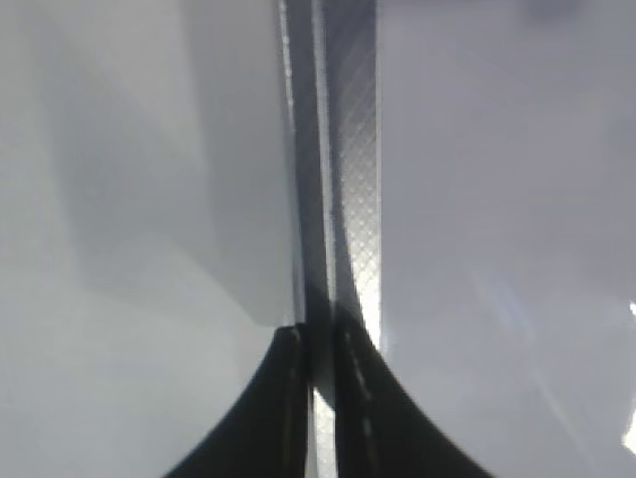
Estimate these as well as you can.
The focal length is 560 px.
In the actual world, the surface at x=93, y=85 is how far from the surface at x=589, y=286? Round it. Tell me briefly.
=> roughly 0.11 metres
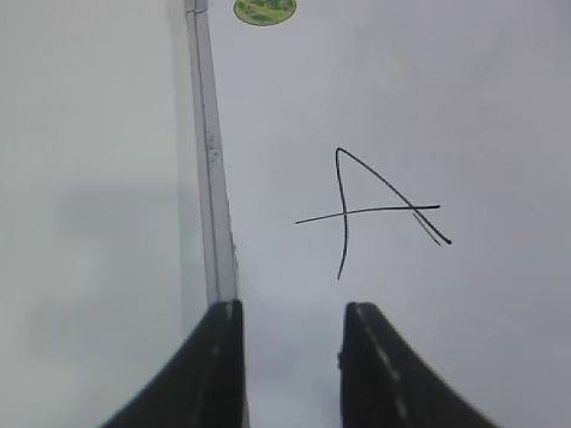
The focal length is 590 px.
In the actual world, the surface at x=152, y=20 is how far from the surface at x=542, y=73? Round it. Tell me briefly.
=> roughly 0.33 metres
